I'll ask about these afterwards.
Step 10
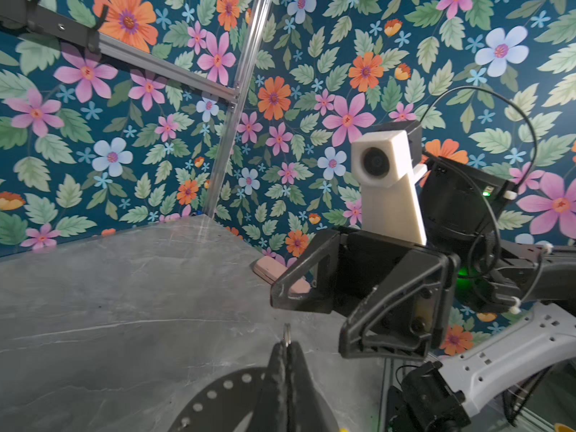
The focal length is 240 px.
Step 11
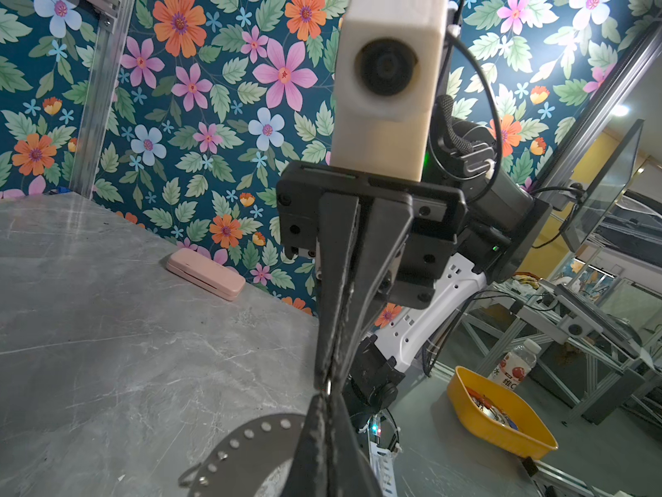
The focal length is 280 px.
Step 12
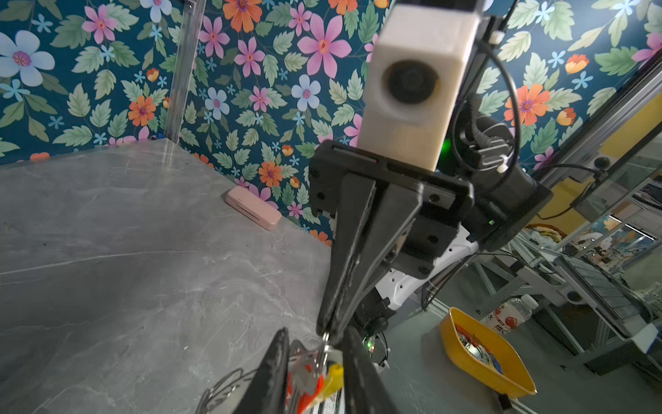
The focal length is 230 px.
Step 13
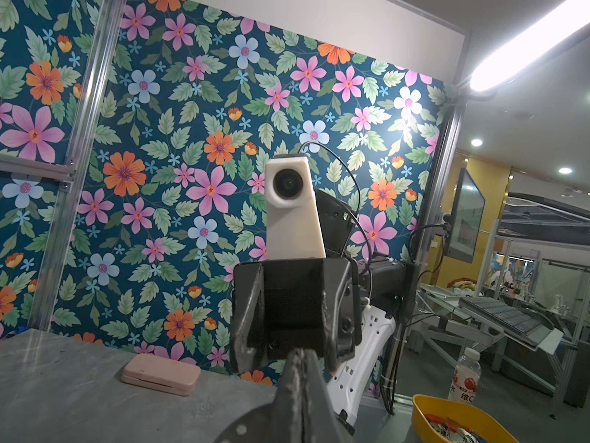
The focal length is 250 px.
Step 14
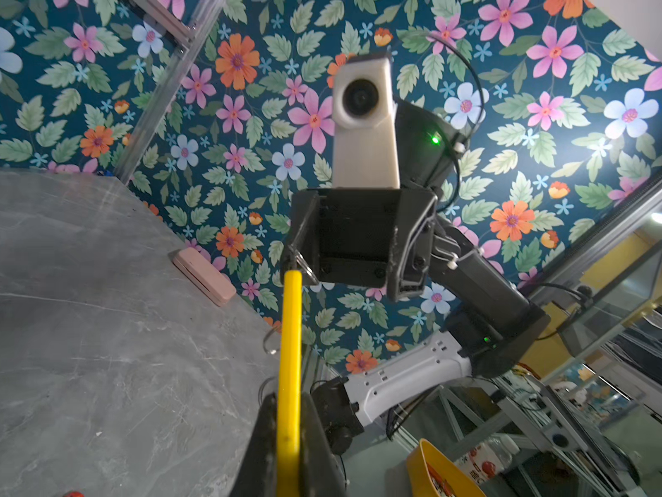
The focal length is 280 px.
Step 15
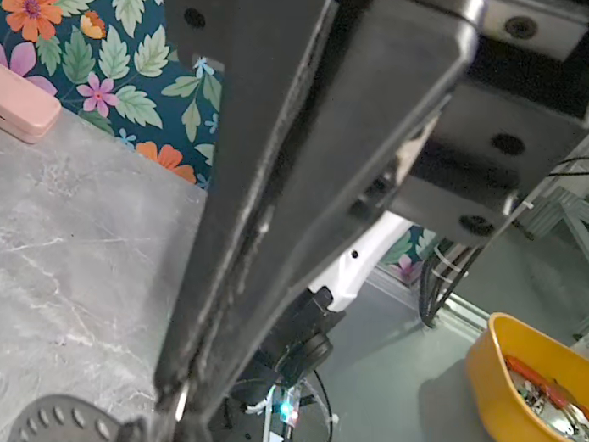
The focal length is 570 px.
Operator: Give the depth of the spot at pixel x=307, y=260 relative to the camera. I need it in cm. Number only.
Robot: 10.9
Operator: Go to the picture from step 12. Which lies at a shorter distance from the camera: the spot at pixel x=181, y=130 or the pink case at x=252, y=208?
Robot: pink case at x=252, y=208
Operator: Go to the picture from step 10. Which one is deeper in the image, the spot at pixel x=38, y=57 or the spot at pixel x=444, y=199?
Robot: spot at pixel x=38, y=57
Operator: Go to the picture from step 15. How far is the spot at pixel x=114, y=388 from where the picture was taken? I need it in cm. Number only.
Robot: 48.7
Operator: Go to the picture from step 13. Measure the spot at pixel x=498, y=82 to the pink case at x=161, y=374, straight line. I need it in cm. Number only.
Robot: 103.1
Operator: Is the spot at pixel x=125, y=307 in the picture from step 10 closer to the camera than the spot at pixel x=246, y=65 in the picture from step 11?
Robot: Yes
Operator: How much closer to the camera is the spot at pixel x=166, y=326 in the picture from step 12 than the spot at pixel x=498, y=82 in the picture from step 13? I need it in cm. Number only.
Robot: 19.8
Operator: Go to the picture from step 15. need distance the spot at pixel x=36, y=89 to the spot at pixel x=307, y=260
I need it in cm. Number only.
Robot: 63.2
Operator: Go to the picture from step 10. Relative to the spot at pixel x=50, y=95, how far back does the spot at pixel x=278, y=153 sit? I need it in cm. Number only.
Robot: 35.3
